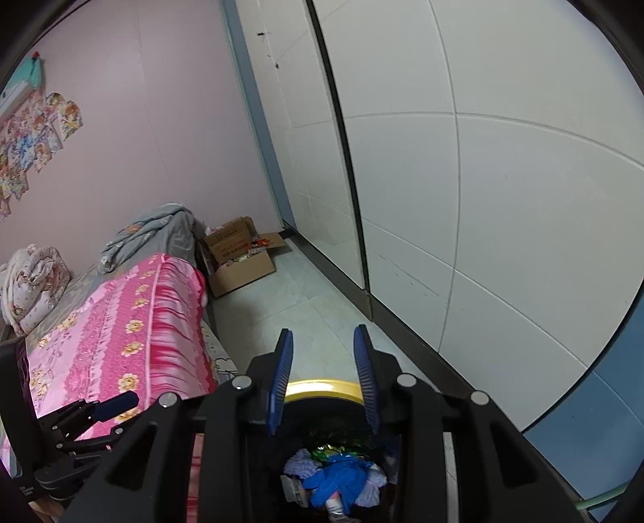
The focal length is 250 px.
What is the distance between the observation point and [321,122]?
67.9 centimetres

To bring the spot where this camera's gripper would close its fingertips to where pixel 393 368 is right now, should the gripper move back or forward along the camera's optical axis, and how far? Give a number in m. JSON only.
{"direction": "back", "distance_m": 0.039}

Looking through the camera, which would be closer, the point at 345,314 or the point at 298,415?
the point at 298,415

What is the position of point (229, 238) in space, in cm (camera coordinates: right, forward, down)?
(-58.3, 146.4, -22.2)

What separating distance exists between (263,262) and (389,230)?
3.466 ft

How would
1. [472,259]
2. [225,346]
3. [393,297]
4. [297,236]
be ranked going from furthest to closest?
1. [297,236]
2. [225,346]
3. [393,297]
4. [472,259]

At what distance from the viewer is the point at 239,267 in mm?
1492

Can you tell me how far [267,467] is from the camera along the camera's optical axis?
324 millimetres

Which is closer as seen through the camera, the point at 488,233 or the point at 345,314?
the point at 488,233

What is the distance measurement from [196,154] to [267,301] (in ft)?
3.61

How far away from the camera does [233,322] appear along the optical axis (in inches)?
50.10

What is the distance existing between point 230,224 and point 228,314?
1.789 feet

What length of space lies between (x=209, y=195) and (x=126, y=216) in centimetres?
65.9

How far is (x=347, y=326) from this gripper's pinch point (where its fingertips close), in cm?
99.7

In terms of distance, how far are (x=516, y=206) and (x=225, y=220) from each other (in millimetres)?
1736

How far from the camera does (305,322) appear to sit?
117.5cm

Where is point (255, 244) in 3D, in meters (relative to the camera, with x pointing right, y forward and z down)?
(-0.428, 1.530, -0.185)

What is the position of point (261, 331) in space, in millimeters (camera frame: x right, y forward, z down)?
(-305, 1178, 287)

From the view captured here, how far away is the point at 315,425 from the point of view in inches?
14.01

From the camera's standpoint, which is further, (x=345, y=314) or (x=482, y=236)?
(x=345, y=314)

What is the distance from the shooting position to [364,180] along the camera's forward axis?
64.0cm

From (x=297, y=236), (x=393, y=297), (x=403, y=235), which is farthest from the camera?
(x=297, y=236)

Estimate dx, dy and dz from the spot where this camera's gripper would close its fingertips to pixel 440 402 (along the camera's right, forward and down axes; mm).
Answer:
(40, -59, 8)

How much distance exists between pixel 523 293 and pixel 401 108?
0.41 m

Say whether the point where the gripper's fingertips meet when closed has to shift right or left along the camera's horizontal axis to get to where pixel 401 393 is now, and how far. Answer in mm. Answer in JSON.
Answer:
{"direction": "right", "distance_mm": 26}

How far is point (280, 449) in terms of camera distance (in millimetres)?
353

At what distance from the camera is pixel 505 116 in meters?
0.22
